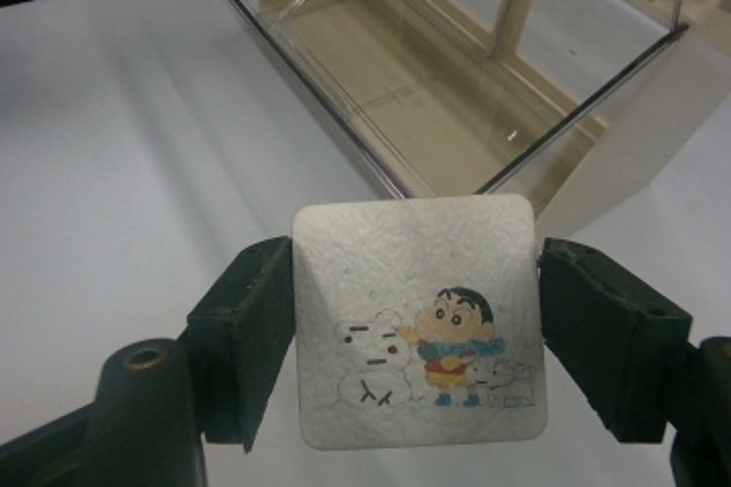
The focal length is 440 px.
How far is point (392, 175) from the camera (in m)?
0.245
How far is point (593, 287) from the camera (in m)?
0.074
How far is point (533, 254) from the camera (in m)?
0.090
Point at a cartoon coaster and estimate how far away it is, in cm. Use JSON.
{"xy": [419, 350], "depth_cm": 8.3}
